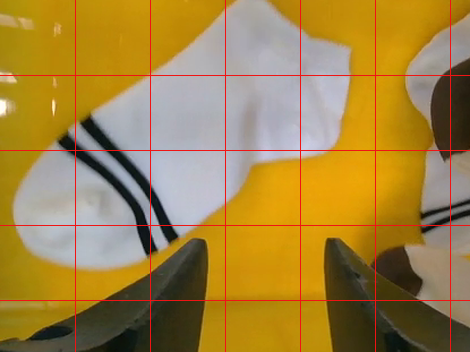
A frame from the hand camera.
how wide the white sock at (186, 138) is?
~8.2 centimetres
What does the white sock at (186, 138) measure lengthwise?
~18.6 centimetres
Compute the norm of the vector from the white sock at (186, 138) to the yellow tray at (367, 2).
~12.1 centimetres
